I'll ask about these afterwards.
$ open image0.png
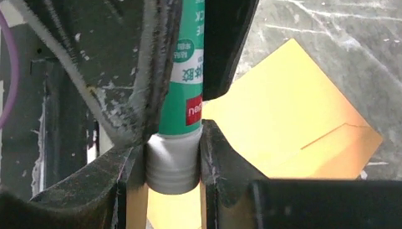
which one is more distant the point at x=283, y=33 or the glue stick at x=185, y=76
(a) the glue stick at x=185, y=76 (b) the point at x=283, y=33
b
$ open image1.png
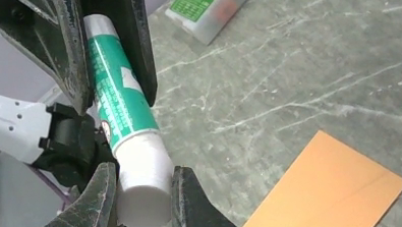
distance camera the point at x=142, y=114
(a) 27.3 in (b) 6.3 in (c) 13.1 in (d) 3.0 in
b
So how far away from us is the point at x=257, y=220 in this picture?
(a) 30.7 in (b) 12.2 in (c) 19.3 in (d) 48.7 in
c
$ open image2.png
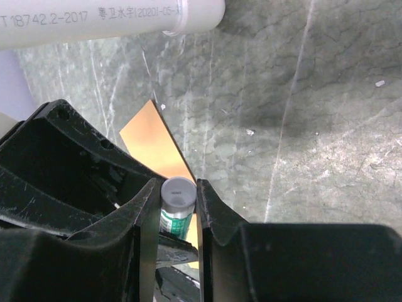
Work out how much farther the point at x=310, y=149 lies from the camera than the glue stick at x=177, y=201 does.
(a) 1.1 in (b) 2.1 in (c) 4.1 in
b
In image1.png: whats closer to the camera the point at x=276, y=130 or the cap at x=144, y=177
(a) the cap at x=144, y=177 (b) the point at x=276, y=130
a
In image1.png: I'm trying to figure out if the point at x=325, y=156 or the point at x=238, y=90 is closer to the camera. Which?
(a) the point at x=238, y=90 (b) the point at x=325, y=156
b
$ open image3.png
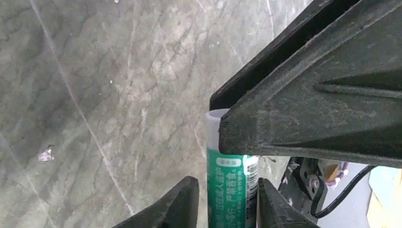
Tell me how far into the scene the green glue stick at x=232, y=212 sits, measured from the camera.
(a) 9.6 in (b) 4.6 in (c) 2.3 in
b
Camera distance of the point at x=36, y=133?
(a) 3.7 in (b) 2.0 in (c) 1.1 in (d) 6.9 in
d
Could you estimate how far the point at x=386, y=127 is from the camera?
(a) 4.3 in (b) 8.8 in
a
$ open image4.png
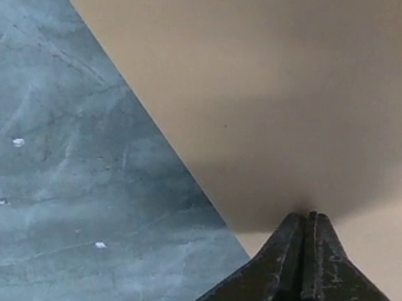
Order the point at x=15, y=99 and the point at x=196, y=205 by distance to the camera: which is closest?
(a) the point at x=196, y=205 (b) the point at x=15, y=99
b
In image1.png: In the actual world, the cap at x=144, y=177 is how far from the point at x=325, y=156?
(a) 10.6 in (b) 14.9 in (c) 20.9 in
b
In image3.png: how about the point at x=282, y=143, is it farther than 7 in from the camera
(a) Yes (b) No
b
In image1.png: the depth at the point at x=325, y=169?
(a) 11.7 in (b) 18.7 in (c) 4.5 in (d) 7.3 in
b
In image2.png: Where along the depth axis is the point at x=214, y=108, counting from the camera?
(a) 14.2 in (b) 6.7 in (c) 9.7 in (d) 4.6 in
c
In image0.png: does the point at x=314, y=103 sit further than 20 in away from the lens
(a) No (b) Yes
a
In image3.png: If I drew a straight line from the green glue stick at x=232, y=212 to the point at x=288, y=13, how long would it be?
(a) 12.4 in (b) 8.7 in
a
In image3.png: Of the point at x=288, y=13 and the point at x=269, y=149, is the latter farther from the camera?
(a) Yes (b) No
b
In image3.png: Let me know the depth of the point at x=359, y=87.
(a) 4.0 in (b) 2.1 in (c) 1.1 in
a
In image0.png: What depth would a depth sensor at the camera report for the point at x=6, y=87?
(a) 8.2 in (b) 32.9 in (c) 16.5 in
c
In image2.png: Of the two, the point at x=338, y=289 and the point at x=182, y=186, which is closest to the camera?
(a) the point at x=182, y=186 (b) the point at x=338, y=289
b
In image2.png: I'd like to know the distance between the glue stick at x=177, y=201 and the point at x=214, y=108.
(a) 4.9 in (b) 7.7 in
a
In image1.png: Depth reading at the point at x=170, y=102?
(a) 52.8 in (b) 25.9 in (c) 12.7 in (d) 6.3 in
b
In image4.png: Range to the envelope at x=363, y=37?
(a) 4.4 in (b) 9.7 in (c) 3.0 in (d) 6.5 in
a
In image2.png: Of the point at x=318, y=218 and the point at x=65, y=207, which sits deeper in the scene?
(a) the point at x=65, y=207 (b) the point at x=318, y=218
b
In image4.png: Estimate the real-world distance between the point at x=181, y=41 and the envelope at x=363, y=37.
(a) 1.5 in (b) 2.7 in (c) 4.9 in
a
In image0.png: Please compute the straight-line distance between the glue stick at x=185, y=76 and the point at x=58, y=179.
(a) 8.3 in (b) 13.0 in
b
